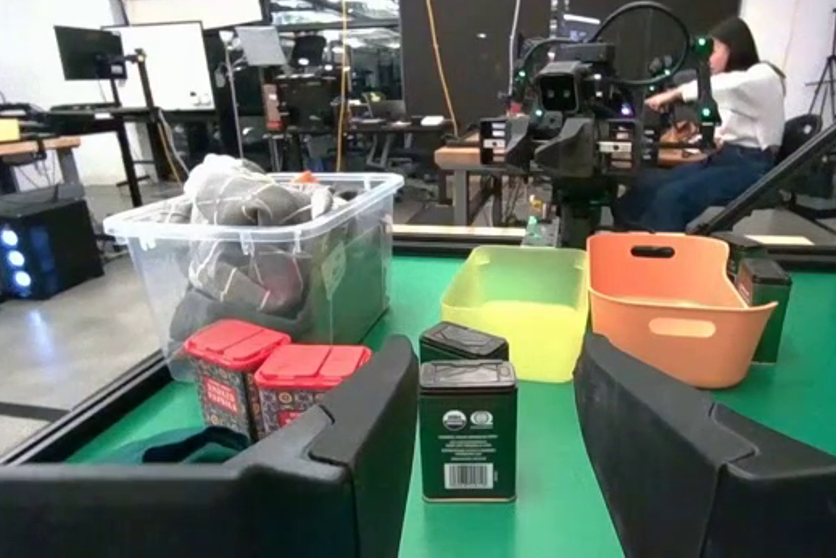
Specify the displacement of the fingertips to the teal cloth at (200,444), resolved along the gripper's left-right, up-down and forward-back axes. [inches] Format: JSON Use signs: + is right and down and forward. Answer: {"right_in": -6.3, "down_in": 5.9, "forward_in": 6.4}
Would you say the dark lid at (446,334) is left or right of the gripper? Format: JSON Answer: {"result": "left"}
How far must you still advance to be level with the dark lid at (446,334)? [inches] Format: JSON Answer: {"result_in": 8.8}
